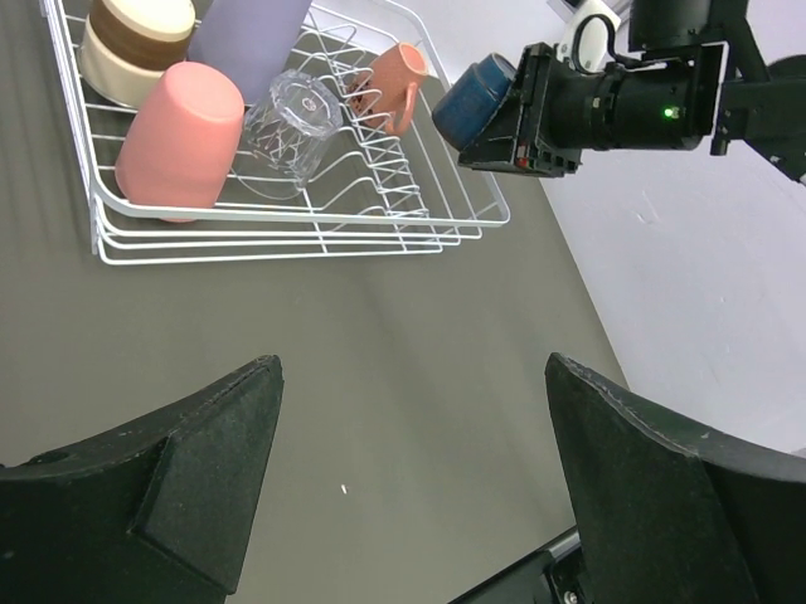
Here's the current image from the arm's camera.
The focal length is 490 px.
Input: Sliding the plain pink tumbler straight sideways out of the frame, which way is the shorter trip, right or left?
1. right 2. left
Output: 2
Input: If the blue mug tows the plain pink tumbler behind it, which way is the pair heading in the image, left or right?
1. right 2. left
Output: 1
